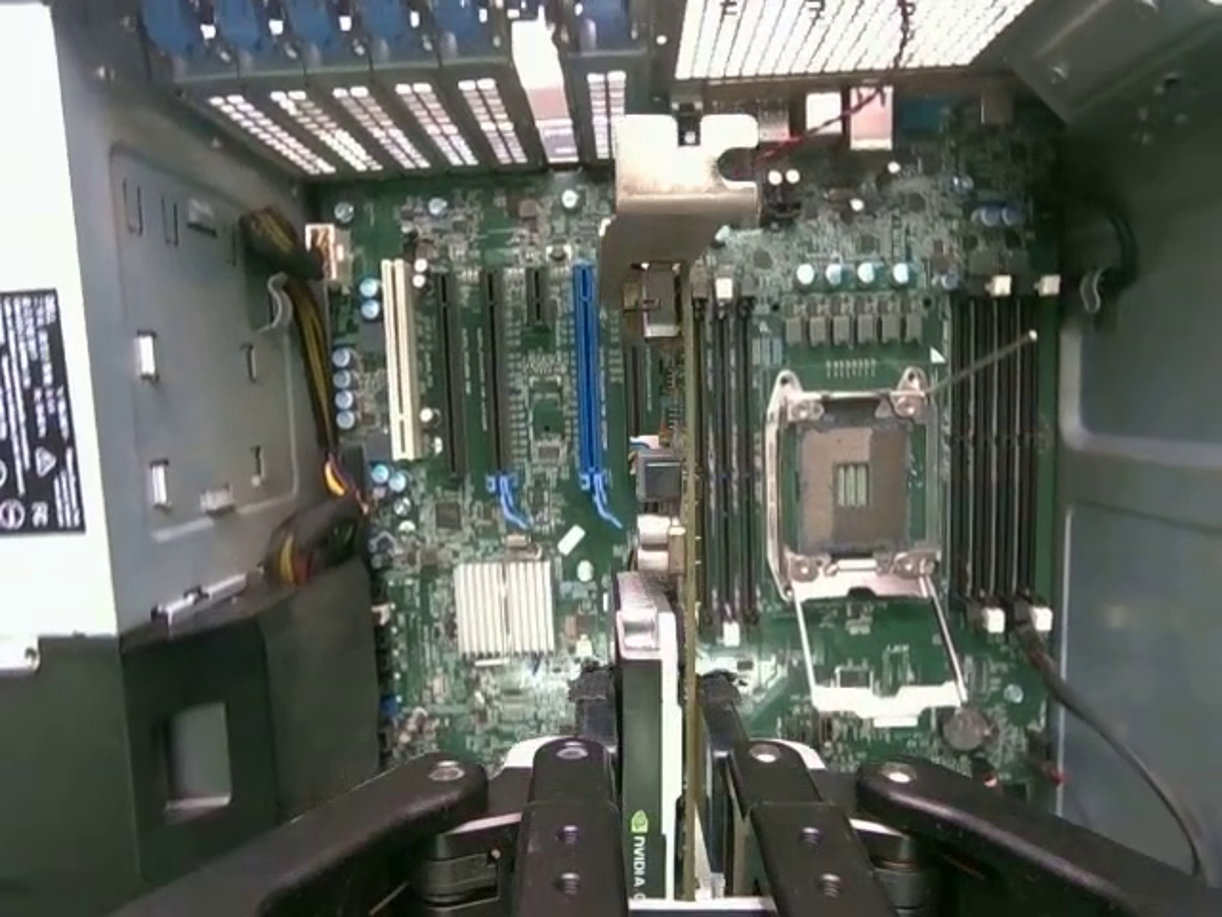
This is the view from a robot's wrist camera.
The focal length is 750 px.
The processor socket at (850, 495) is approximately 7.7 cm in width.
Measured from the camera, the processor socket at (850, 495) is 33.8 cm away.
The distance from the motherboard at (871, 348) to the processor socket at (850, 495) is 6.6 cm.
